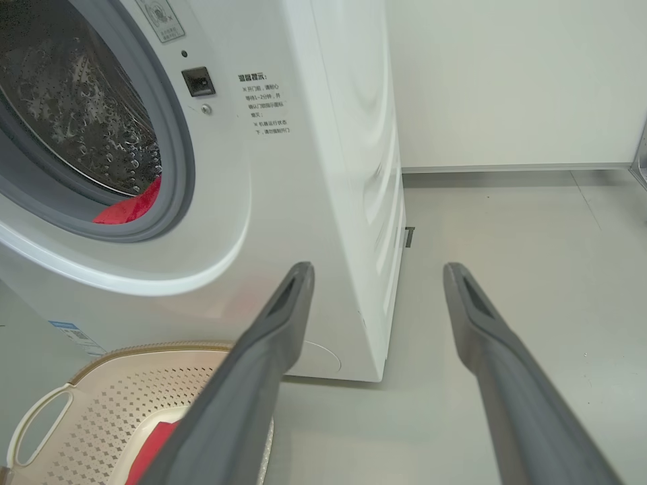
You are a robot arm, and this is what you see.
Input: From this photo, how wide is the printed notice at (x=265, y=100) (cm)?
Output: 3.2 centimetres.
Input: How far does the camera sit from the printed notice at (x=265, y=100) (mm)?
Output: 230 millimetres.
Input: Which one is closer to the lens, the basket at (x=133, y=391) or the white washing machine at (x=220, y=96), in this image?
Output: The white washing machine.
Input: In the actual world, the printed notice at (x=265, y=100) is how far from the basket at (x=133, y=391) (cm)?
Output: 47.0 centimetres.
